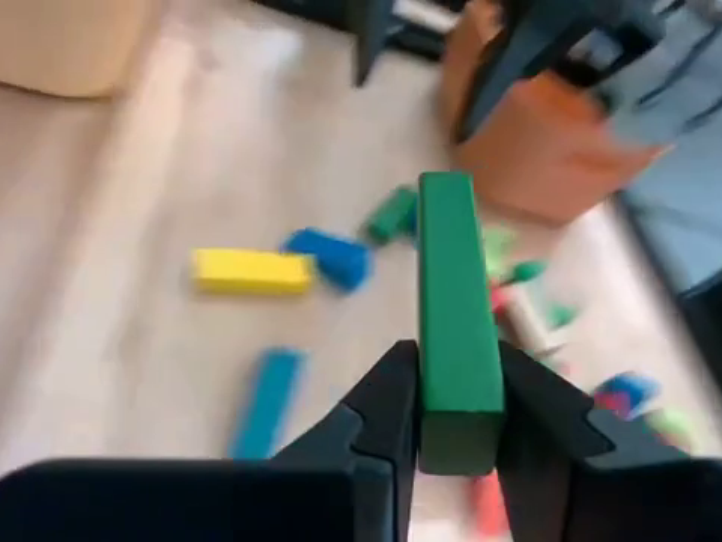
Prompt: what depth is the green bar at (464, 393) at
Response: 84 mm

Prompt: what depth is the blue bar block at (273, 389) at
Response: 286 mm

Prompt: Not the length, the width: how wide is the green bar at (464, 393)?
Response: 14 mm

